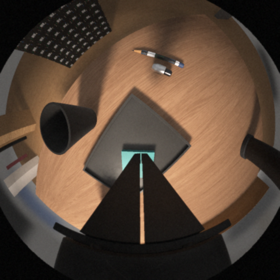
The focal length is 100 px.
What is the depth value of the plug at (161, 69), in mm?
Roughly 131mm.

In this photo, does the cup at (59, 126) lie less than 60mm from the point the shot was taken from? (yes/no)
No.

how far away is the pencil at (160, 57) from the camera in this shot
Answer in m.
Roughly 0.131m.

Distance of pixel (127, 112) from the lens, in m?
Roughly 0.171m.

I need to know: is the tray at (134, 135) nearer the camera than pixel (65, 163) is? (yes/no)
Yes.

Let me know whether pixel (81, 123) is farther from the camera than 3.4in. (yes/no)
Yes.

